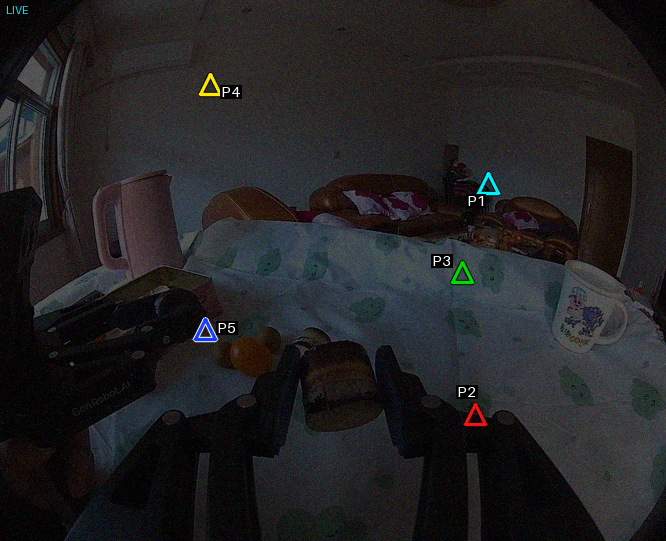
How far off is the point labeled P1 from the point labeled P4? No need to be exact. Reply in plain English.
The distance separating the point labeled P4 and the point labeled P1 is roughly 4185 mm.
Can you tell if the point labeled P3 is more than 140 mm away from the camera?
yep
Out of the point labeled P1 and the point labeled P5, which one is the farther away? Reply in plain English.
Between the point labeled P1 and the point labeled P5, the more distant from the lens is the point labeled P1.
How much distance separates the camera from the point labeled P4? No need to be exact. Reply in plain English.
The point labeled P4 has a depth from the camera of 1666 mm.
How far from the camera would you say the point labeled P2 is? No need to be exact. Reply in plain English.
Measured from the camera, the point labeled P2 is 167 mm away.
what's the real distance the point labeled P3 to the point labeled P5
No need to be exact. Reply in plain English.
The 3D distance between the point labeled P3 and the point labeled P5 comes to 363 mm.
